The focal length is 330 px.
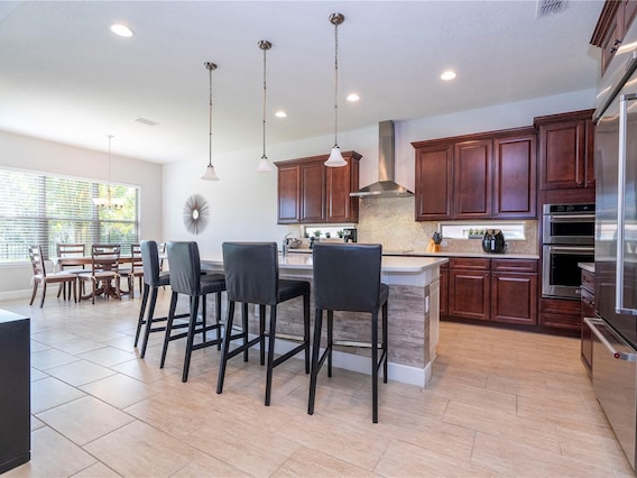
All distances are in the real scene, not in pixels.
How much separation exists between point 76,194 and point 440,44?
6847mm

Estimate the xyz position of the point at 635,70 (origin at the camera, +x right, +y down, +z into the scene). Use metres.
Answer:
(1.48, -0.79, 1.51)

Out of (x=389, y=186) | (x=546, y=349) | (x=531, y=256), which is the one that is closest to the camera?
(x=546, y=349)

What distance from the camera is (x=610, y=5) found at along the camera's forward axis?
2121 millimetres

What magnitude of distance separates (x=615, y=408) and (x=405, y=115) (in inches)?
155

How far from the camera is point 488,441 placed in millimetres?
1703

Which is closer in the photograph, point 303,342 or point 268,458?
point 268,458

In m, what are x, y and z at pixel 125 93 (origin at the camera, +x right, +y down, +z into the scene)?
(-2.29, -1.72, 3.94)

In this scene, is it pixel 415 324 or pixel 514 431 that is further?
pixel 415 324

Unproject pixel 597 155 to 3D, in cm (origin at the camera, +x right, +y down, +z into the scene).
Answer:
(175, -52, 203)

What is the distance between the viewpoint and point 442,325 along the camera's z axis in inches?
155

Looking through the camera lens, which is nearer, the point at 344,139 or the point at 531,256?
the point at 531,256

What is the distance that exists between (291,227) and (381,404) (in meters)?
4.14

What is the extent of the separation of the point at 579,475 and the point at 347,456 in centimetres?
105

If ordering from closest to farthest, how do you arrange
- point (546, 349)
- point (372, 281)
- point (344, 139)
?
point (372, 281) < point (546, 349) < point (344, 139)

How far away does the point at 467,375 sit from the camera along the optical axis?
2.52 meters

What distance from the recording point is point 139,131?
543cm

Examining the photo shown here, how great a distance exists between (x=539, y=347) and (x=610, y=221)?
76.5 inches

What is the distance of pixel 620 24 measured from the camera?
1.92m

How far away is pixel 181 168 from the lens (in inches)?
298

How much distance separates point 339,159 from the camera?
2909 mm

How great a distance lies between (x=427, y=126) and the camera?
4724 millimetres

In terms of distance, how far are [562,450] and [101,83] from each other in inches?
197
